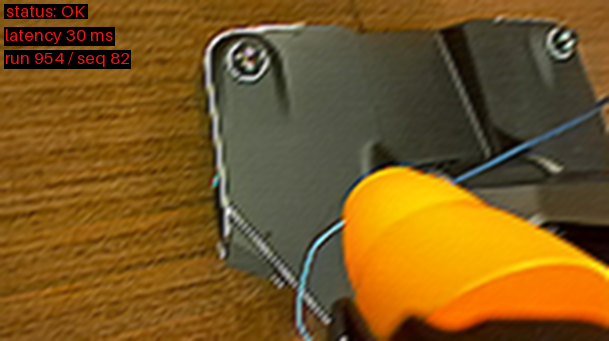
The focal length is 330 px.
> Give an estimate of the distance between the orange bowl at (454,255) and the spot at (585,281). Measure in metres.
Approx. 0.035 meters.
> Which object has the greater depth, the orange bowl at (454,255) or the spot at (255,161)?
The spot at (255,161).
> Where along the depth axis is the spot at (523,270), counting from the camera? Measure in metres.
Approx. 0.095 meters.
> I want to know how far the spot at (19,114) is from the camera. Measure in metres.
Approx. 0.623 meters.
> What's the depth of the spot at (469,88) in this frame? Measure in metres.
Approx. 0.542 meters.
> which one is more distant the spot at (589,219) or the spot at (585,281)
The spot at (589,219).
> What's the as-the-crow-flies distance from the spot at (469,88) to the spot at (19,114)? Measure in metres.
Approx. 0.817 meters.
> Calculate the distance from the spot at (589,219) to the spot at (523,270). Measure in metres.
Approx. 0.216 meters.
